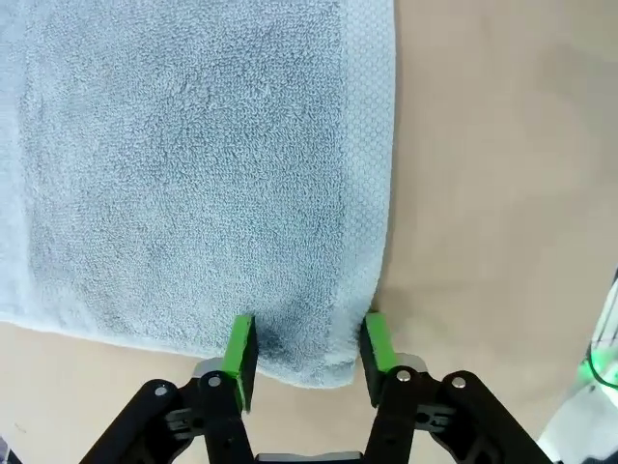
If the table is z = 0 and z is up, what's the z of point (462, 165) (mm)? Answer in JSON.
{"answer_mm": 0}
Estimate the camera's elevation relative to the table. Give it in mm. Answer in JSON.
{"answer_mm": 131}
